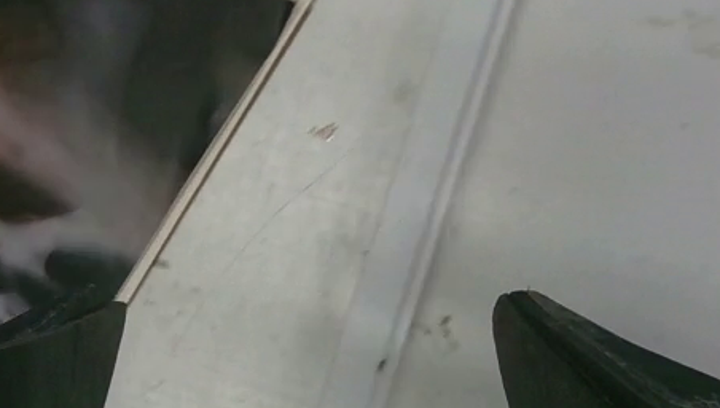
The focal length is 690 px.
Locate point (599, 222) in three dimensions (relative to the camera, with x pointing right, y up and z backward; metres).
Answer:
(0.095, -0.007, -0.280)

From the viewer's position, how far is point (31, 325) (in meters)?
0.114

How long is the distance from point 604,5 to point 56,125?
238mm

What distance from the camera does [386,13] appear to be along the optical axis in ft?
0.955

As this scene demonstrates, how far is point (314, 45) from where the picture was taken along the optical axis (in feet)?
0.962

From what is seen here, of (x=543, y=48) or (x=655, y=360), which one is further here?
(x=543, y=48)

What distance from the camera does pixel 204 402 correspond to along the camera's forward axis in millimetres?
289

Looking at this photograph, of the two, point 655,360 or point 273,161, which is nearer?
point 655,360

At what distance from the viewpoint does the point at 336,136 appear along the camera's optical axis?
29.0cm

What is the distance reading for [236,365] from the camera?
0.289m

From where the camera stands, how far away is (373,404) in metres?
0.284

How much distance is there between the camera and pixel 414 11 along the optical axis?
0.290 meters

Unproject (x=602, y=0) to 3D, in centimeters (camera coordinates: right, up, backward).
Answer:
(9.7, 8.1, -28.3)

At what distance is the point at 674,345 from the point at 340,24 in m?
0.186

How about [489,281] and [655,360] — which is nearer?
[655,360]

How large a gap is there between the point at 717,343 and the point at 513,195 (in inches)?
3.78

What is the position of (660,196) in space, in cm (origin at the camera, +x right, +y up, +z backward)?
(11.7, 0.3, -27.9)

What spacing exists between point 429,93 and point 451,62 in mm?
15

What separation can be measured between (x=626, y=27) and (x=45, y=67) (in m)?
0.248

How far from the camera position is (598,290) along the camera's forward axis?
279mm

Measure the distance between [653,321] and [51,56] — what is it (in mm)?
278
